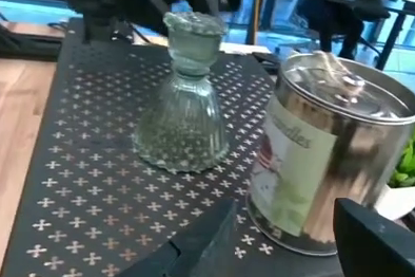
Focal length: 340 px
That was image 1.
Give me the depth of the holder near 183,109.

22.0 cm

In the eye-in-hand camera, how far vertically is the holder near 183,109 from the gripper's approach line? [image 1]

0.3 cm up

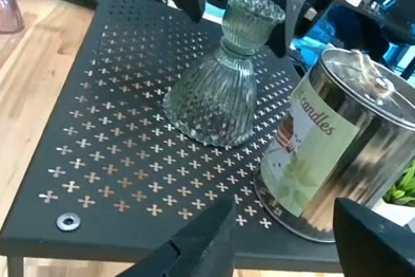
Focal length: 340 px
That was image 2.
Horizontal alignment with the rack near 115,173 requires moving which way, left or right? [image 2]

Left

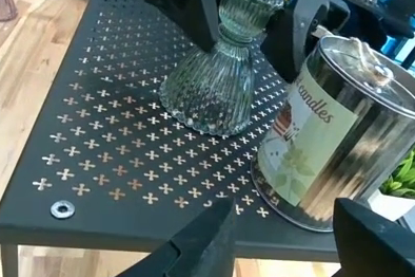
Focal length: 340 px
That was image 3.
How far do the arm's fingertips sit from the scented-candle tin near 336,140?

7.0 cm

